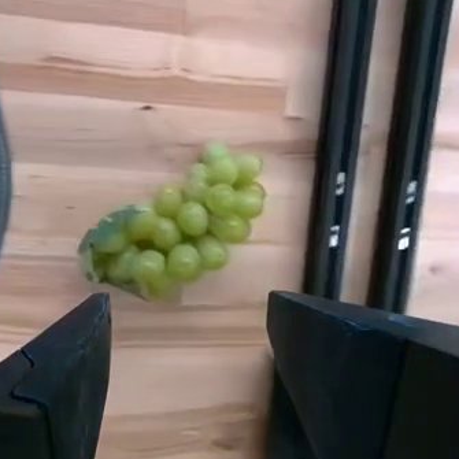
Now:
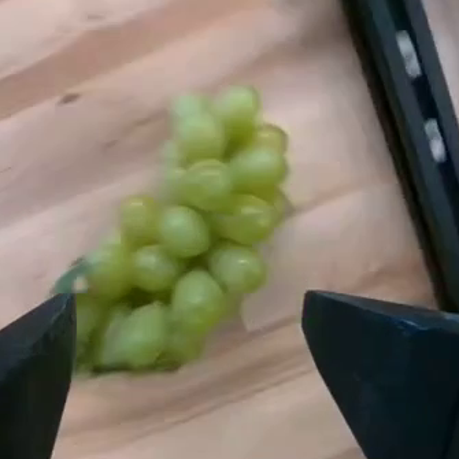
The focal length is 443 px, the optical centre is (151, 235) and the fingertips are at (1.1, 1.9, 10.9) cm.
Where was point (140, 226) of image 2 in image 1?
[170, 205]
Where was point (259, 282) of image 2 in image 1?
[220, 266]
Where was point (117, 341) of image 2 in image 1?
[128, 265]
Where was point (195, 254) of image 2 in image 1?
[194, 235]
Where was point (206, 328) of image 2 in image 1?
[183, 278]
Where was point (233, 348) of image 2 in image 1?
[168, 311]
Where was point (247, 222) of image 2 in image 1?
[230, 229]
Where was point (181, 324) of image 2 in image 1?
[172, 269]
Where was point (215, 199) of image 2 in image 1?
[225, 208]
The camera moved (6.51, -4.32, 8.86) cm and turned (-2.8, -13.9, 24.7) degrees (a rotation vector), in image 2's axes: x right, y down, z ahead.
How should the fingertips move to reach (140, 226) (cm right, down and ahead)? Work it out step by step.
In image 1: (170, 205)
Lens distortion: small
Corrected for the turn = (170, 205) rotated by (2.8, 13.9, -24.7) degrees = (258, 153)
Shift in x = 258 - 140 = 118 px
Pixels from centre = 258 - 151 = 107 px
Depth = (focal length * move right - pixels from centre * move ahead) / shift = (443 * 6.51 - 107 * 8.86) / 118 = (2883.93 - 948.02) / 118 = 1935.91 / 118 = 16.4 cm
Right of the camera = (x - centre x) * depth / focal length = (140 - 151) * 16.4 / 443 = -0.4 cm
Down from the camera = (y - centre y) * depth / focal length = (226 - 235) * 16.4 / 443 = -0.3 cm
Offset = (right, down, depth) - fingertips = (-0.4, -0.3, 16.4) - (1.1, 1.9, 10.9) = (-1.5, -2.2, 5.5) cm
Would the fingertips close on that exact spot? no
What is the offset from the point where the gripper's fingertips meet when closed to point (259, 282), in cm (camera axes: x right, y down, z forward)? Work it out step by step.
In image 1: (220, 266)
Lens distortion: small
Corrected for the turn = (220, 266) rotated by (2.8, 13.9, -24.7) degrees = (336, 188)
Shift in y = 188 - 282 = -94 px
Pixels from centre = 188 - 235 = -47 px
Depth = (focal length * move down - pixels from centre * move ahead) / shift = (443 * (-4.32) - (-47) * 8.86) / (-94) = (-1913.76 - (-416.42)) / (-94) = -1497.34 / (-94) = 15.9 cm
Right of the camera = (x - centre x) * depth / focal length = (259 - 151) * 15.9 / 443 = 3.9 cm
Down from the camera = (y - centre y) * depth / focal length = (282 - 235) * 15.9 / 443 = 1.7 cm
Offset = (right, down, depth) - fingertips = (3.9, 1.7, 15.9) - (1.1, 1.9, 10.9) = (2.8, -0.2, 5.0) cm
Would the fingertips close on that exact spot? no
